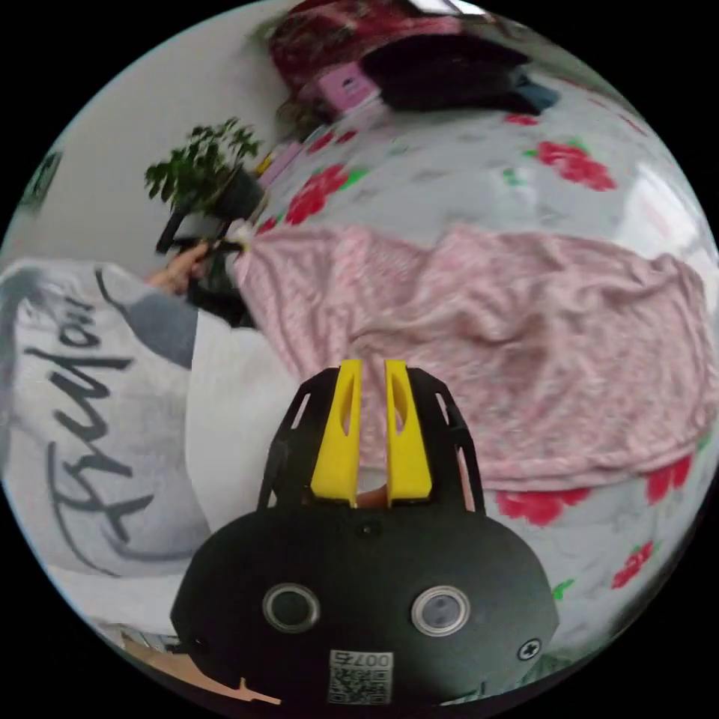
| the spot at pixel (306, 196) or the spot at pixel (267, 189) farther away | spot at pixel (267, 189) |
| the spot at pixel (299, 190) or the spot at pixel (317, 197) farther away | spot at pixel (299, 190) |
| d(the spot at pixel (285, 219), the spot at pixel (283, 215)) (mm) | 34 |
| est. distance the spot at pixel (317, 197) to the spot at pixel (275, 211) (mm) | 178 |
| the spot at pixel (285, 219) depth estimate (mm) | 393 |
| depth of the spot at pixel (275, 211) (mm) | 437 |
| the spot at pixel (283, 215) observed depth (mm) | 407 |
